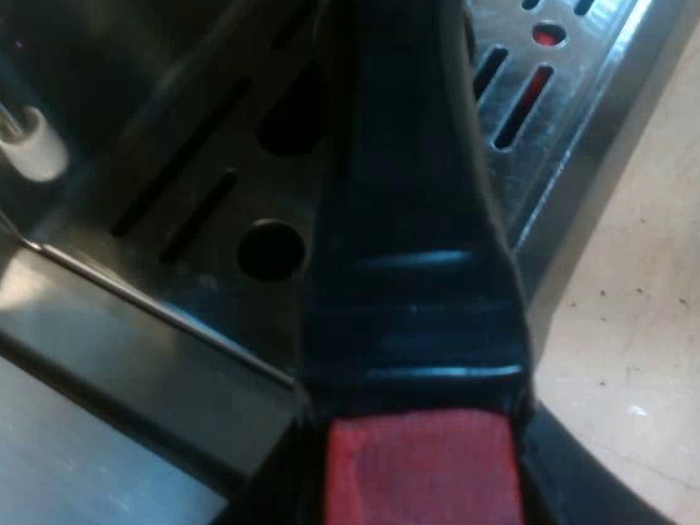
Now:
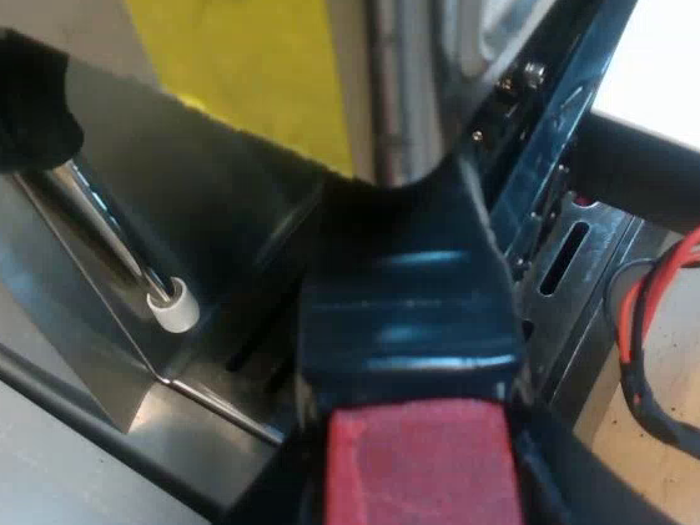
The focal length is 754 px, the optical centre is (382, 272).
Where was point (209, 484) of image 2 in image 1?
[87, 368]
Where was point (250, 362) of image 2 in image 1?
[140, 224]
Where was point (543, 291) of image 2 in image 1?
[498, 145]
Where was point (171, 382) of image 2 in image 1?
[41, 247]
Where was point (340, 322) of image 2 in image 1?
moved
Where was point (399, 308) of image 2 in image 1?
moved
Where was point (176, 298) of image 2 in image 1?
[32, 133]
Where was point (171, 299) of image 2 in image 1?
[25, 134]
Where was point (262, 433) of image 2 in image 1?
[156, 309]
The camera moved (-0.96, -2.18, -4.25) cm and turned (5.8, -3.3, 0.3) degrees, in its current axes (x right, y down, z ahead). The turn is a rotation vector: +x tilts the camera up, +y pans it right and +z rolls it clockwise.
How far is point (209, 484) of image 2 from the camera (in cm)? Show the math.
In image 1: (87, 368)
Lens distortion: small
With the camera's turn undone = (87, 368) rotated by (-5.8, 3.3, -0.3) degrees = (132, 445)
Parallax in x = 132 - 209 = -77 px
Pixels from centre = 132 - 382 = -250 px
Depth = (focal length * move right - pixels from centre * move ahead) / parallax = (754 * (-0.96) - (-250) * (-4.25)) / (-77) = (-723.84 - 1062.5) / (-77) = -1786.34 / (-77) = 23.2 cm
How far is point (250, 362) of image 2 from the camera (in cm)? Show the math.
In image 1: (140, 224)
Lens distortion: small
With the camera's turn undone = (140, 224) rotated by (-5.8, 3.3, -0.3) degrees = (187, 302)
Parallax in x = 187 - 250 = -63 px
Pixels from centre = 187 - 382 = -195 px
Depth = (focal length * move right - pixels from centre * move ahead) / parallax = (754 * (-0.96) - (-195) * (-4.25)) / (-63) = (-723.84 - 828.75) / (-63) = -1552.59 / (-63) = 24.6 cm
